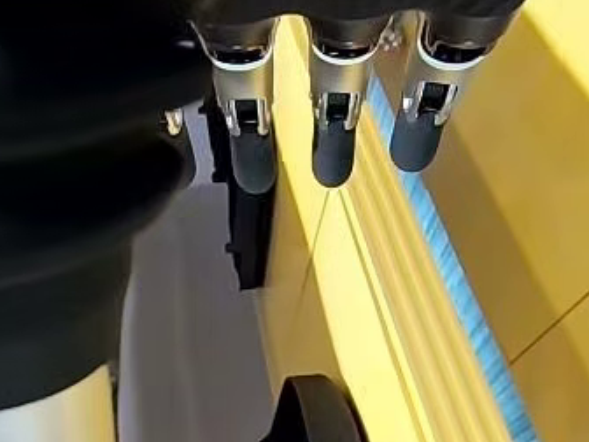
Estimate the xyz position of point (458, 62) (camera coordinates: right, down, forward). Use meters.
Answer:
(0.038, -0.037, 0.133)

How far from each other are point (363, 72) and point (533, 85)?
654mm

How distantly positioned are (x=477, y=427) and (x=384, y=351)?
0.207ft

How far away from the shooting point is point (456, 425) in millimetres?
258

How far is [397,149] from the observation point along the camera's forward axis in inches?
6.80

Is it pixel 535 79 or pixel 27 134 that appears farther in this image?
pixel 535 79

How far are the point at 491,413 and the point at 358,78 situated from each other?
0.630ft

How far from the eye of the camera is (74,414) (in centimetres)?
6.8

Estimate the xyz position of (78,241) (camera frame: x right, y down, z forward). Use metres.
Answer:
(-0.022, 0.002, 0.057)

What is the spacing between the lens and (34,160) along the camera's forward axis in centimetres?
5.5

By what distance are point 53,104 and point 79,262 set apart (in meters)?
0.016

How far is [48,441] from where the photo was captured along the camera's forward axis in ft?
0.219

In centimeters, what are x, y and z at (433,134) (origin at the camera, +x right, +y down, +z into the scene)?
(4.0, -2.5, 16.2)

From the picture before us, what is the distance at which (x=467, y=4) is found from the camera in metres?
0.091

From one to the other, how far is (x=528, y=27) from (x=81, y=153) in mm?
781

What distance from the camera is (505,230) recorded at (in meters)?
0.806

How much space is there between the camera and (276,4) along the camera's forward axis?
0.082 meters

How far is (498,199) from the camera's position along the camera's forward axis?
0.818 metres

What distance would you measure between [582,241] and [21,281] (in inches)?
27.33
